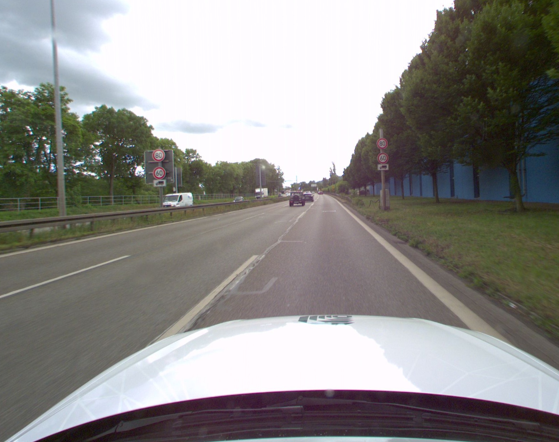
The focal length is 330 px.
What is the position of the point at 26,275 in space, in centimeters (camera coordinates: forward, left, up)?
(713, 478, -99)

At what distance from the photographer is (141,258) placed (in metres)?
8.36

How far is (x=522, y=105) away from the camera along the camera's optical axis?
12.0m

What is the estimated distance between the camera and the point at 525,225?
9712 mm

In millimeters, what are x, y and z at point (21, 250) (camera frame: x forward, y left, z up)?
(10385, 7142, -768)

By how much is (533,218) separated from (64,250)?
626 inches

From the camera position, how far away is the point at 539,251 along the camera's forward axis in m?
6.12

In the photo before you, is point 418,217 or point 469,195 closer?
point 418,217

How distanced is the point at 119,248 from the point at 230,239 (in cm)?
312

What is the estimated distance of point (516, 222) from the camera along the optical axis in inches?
410

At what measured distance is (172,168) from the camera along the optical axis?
68.7 ft

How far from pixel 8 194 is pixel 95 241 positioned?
103 feet

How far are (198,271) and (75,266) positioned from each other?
9.72 ft

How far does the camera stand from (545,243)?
707 centimetres

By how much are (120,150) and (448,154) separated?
135 ft

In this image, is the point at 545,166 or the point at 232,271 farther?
the point at 545,166

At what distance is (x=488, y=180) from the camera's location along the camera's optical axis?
28.1m

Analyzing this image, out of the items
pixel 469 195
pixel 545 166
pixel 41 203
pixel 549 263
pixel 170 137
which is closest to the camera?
pixel 549 263

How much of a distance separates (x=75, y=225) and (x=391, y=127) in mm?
22815

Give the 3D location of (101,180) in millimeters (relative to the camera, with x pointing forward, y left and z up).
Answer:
(52398, 25939, 6159)

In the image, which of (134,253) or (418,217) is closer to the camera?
(134,253)

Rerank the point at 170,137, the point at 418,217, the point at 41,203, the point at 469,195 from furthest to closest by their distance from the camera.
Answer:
the point at 170,137 → the point at 41,203 → the point at 469,195 → the point at 418,217

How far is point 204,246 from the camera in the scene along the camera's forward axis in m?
9.91
